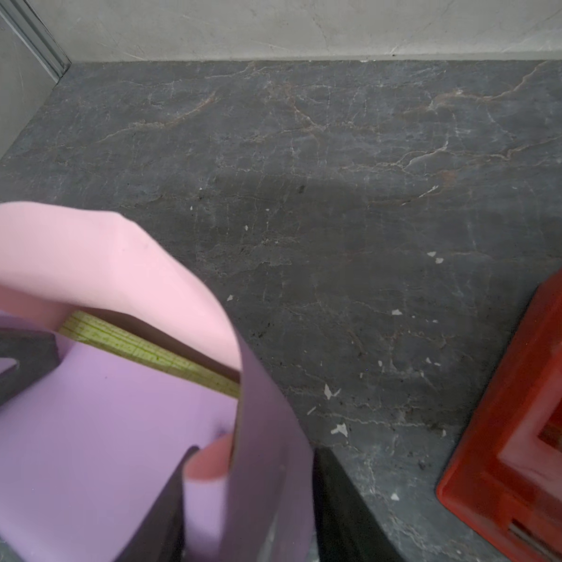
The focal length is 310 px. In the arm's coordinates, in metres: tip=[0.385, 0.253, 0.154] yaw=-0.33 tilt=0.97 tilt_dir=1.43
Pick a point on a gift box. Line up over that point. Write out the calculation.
Gift box: at (145, 352)
Spot straight below the gripper: (313, 457)
Error right in the picture ≈ -0.050 m
Error up in the picture ≈ 0.037 m
Picture right, in the arm's axes = (cos(yaw), sin(yaw)) = (cos(-0.33), sin(-0.33)) = (0.946, -0.324)
Picture up, in the arm's axes = (-sin(yaw), cos(yaw)) = (0.324, 0.946)
Move = error right · picture right + error up · picture up = -0.050 · (0.946, -0.324) + 0.037 · (0.324, 0.946) = (-0.035, 0.051) m
New position = tip + move = (0.385, 0.253) + (-0.035, 0.051) = (0.350, 0.304) m
Distance to move = √((-0.035)² + 0.051²) = 0.062 m
Lined up to begin with (within 0.02 m)? 0.062 ≥ 0.02, so no
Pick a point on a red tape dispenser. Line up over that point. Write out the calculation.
Red tape dispenser: at (481, 491)
Spot straight below the gripper: (313, 457)
Error right in the picture ≈ 0.084 m
Error up in the picture ≈ -0.014 m
Picture right, in the arm's axes = (cos(yaw), sin(yaw)) = (cos(-0.33), sin(-0.33)) = (0.946, -0.324)
Picture up, in the arm's axes = (-sin(yaw), cos(yaw)) = (0.324, 0.946)
Move = error right · picture right + error up · picture up = 0.084 · (0.946, -0.324) + (-0.014) · (0.324, 0.946) = (0.075, -0.040) m
New position = tip + move = (0.385, 0.253) + (0.075, -0.040) = (0.460, 0.213) m
Distance to move = √(0.075² + (-0.040)²) = 0.085 m
Lined up to begin with (within 0.02 m)? 0.085 ≥ 0.02, so no
